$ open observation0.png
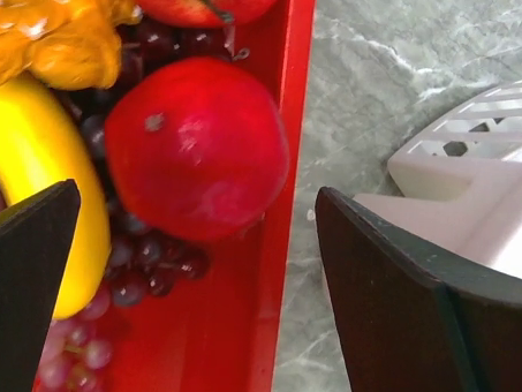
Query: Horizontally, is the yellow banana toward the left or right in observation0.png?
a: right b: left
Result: b
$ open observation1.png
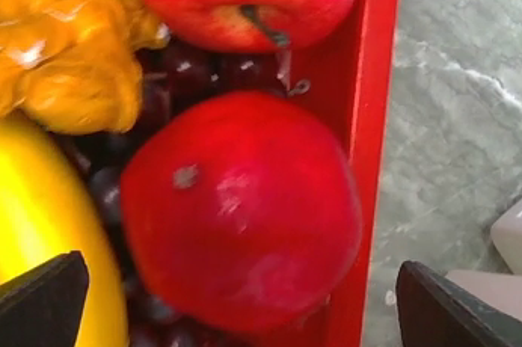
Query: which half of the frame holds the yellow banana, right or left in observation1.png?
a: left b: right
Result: a
